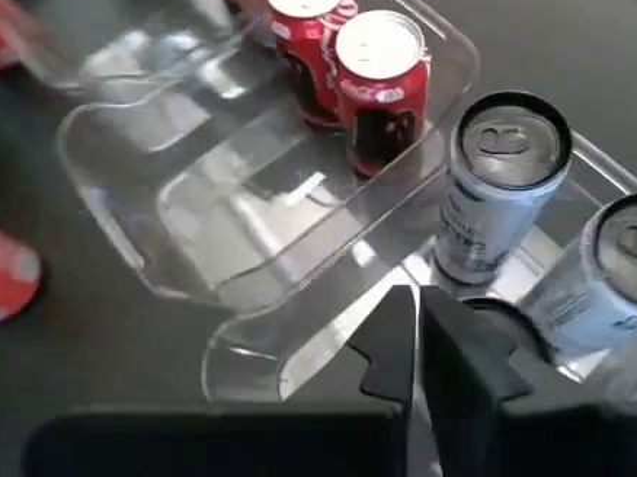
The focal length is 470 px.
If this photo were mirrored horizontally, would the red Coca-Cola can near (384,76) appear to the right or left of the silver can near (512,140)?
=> right
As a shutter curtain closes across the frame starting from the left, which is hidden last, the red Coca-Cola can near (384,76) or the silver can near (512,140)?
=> the silver can
